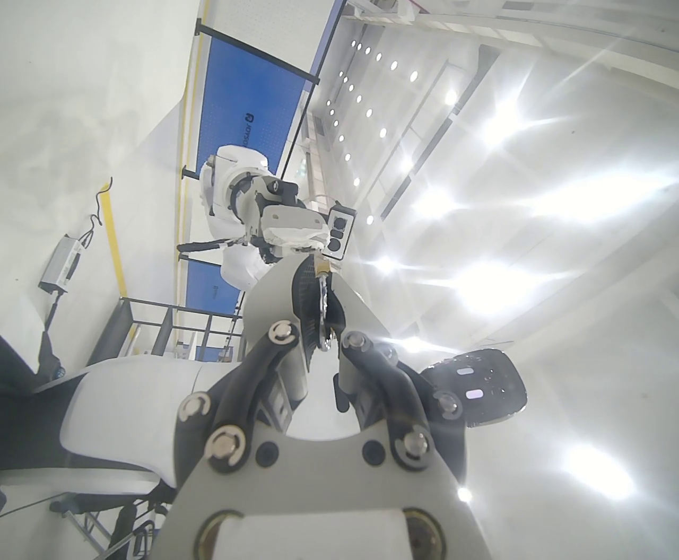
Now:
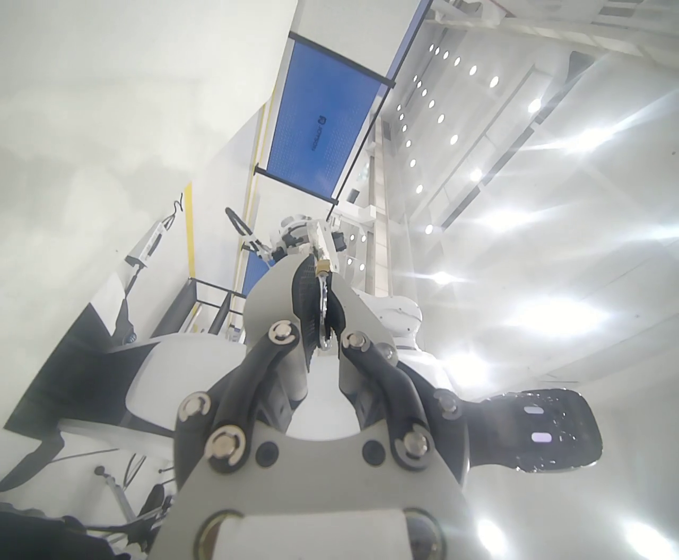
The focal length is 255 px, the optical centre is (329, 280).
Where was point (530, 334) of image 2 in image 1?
[467, 306]
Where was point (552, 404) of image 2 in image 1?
[481, 364]
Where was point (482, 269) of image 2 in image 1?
[421, 252]
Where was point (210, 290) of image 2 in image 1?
[148, 308]
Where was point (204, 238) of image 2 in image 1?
[133, 252]
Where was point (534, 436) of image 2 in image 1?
[469, 394]
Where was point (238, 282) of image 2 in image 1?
[180, 295]
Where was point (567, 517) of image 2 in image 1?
[523, 463]
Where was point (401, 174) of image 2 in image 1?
[338, 168]
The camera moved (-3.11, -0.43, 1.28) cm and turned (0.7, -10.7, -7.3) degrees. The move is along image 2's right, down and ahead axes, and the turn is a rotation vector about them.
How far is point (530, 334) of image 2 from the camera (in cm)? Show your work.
Match in image 1: (467, 306)
Lens distortion: too large to triangulate
Estimated depth ≈ 330.8 cm
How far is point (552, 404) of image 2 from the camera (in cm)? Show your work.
Match in image 1: (481, 364)
Lens distortion: too large to triangulate
Estimated depth ≈ 48.9 cm
